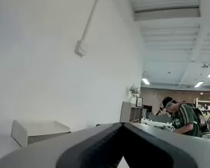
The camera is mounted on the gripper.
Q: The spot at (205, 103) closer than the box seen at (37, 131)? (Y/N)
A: N.
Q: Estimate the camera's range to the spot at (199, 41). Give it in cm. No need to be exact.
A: 178 cm.
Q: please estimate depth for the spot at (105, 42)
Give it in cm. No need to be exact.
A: 107 cm.
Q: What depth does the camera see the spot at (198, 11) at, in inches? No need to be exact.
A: 48 in.
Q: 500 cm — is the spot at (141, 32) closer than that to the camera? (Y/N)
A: Y.
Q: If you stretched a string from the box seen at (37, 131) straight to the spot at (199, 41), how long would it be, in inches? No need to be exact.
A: 109 in.
